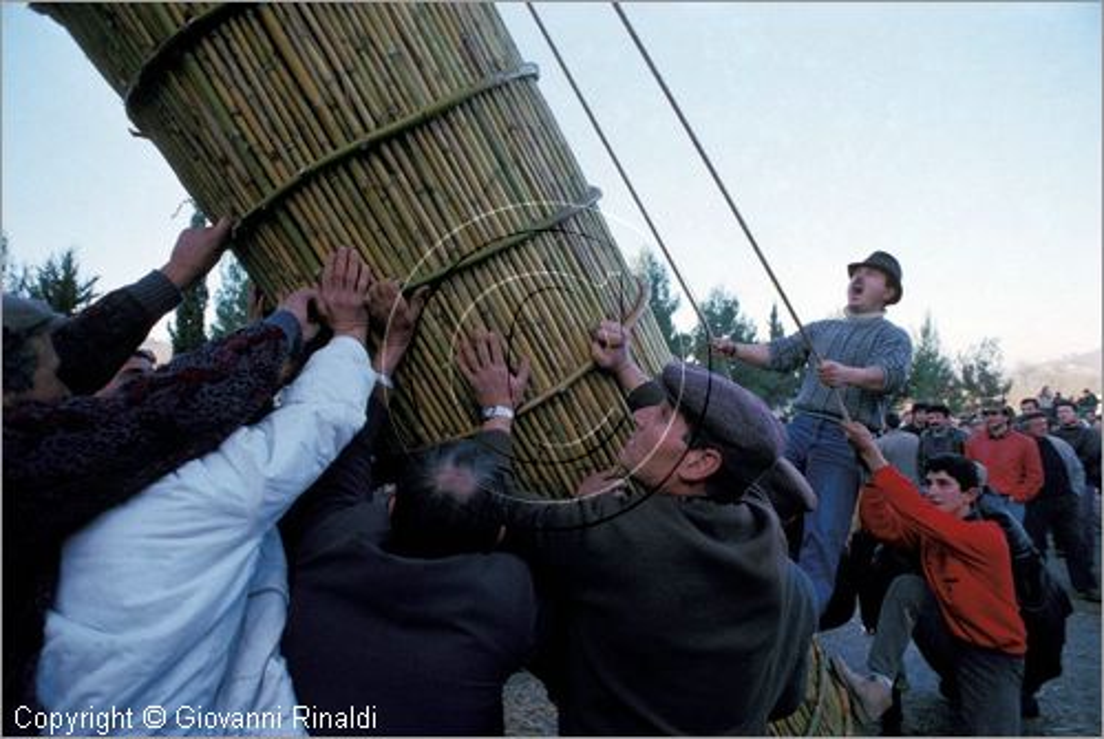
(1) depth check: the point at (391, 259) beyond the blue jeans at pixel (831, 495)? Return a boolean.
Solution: false
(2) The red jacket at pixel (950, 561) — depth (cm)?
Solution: Looks like 442.2 centimeters.
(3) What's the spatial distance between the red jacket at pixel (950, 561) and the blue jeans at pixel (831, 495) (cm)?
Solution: Somewhere around 85.8 centimeters.
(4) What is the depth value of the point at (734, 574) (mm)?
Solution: I'd say 2644 millimeters.
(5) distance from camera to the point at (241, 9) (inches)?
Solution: About 99.7 inches.
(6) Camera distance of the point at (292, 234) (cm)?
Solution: About 266.4 centimeters.
